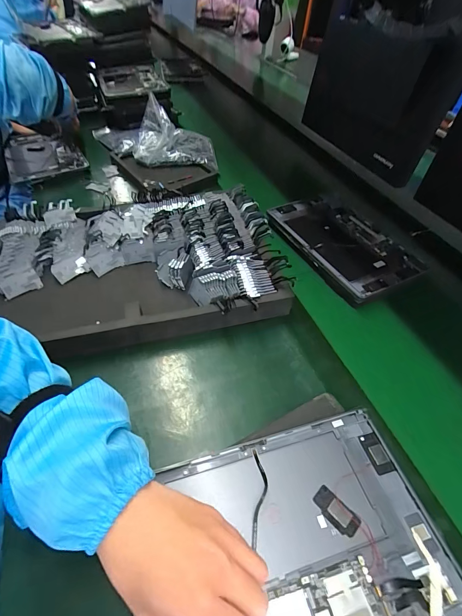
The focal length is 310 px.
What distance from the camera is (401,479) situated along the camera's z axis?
30.6cm

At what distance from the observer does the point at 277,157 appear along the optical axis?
0.912 m

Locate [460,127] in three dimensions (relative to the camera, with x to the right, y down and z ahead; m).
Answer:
(0.351, -0.279, 0.487)

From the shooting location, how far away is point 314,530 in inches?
11.00

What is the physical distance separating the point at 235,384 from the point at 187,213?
0.305 m

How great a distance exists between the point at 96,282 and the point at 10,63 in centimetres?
43.2

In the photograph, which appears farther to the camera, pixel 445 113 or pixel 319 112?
pixel 319 112

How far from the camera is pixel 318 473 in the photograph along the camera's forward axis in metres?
0.305

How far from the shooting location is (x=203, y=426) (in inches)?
13.62

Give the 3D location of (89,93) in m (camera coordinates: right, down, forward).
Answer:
(-0.432, -0.655, 0.914)

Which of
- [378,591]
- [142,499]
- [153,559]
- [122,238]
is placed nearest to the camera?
[153,559]

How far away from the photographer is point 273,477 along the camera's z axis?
30.2 centimetres

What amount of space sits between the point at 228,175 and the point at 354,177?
37.4 centimetres

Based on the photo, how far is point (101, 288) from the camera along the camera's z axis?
45.2cm

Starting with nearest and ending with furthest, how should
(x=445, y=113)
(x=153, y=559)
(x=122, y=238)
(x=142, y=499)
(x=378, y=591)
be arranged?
(x=153, y=559) → (x=142, y=499) → (x=378, y=591) → (x=122, y=238) → (x=445, y=113)

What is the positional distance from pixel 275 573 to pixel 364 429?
0.155 m

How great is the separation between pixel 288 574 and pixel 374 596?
0.066m

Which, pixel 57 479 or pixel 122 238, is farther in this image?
pixel 122 238

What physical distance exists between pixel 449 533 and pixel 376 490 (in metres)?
0.067

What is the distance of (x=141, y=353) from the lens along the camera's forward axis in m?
0.404

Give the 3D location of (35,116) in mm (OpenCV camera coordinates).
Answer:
(-369, -362, 562)

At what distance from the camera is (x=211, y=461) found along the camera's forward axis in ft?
1.009

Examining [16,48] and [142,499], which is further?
[16,48]
